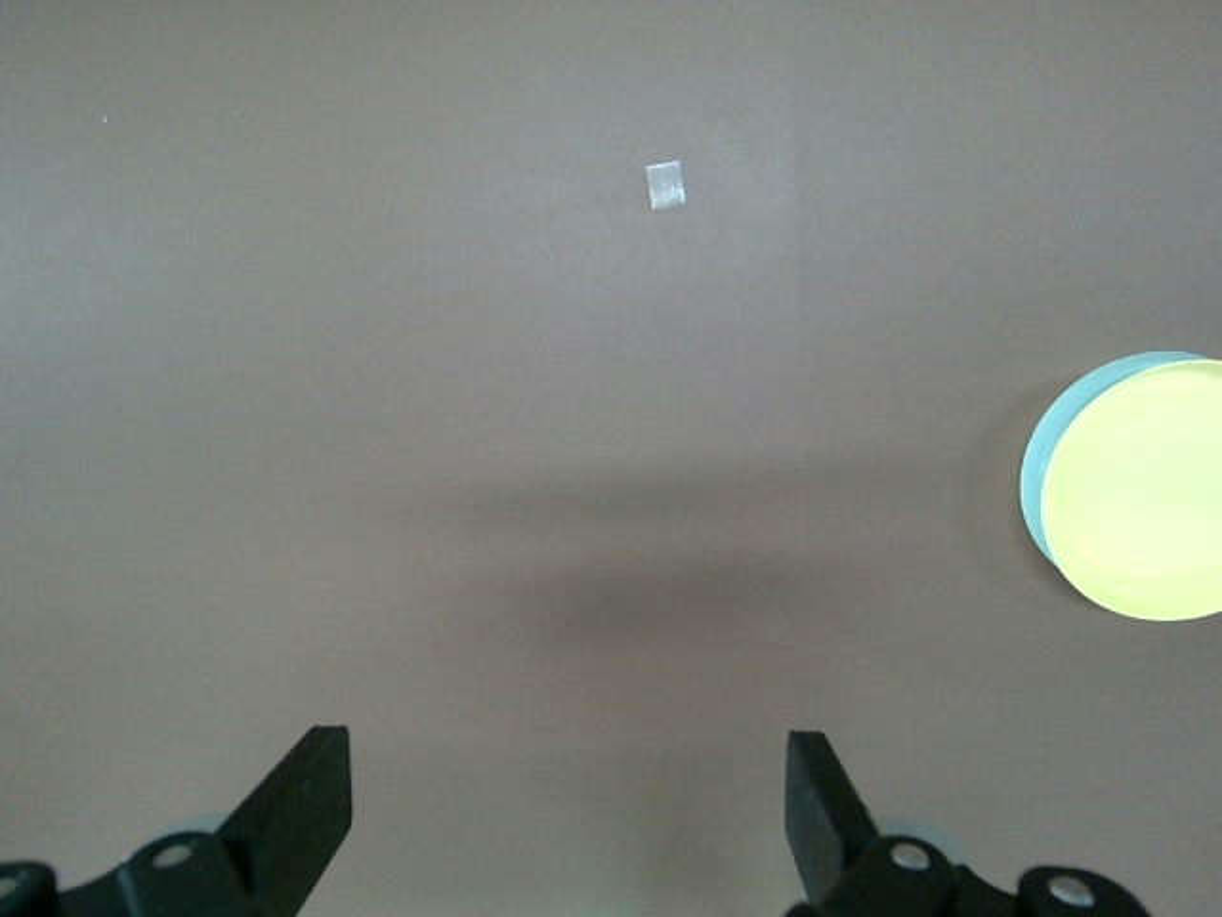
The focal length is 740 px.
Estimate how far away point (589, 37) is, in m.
0.499
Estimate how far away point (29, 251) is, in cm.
56.6
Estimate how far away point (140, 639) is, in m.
0.639
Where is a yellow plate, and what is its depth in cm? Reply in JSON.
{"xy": [1131, 501], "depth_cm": 53.1}
